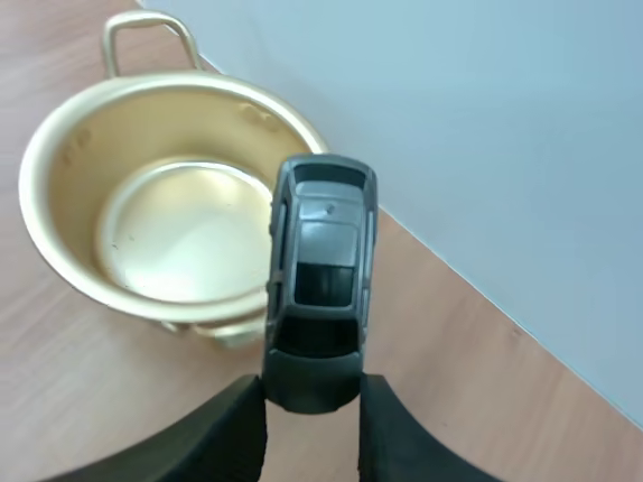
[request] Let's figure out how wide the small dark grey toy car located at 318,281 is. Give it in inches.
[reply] 1.0 in
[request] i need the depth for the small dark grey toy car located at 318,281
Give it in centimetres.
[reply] 10.6 cm
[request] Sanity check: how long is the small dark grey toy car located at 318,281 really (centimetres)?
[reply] 6.6 cm
